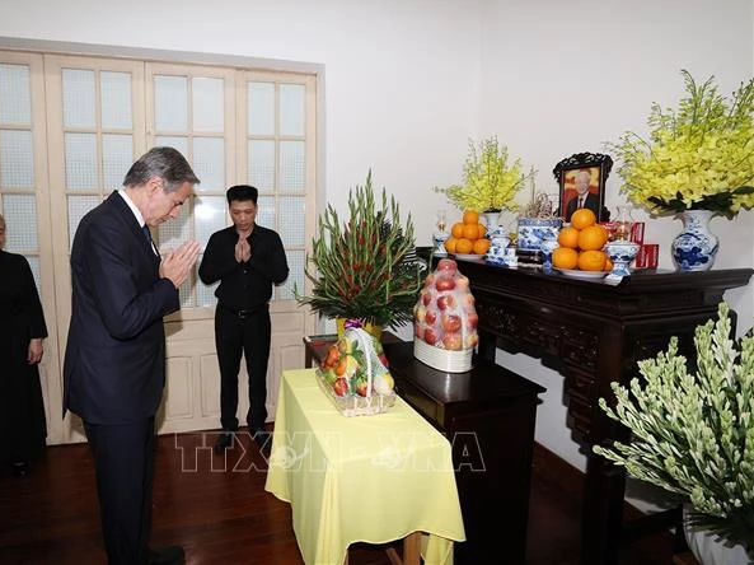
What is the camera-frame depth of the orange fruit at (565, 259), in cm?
188.1
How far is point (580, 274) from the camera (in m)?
1.805
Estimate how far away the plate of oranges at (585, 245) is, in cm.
184.9
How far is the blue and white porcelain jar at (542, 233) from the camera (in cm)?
216.0
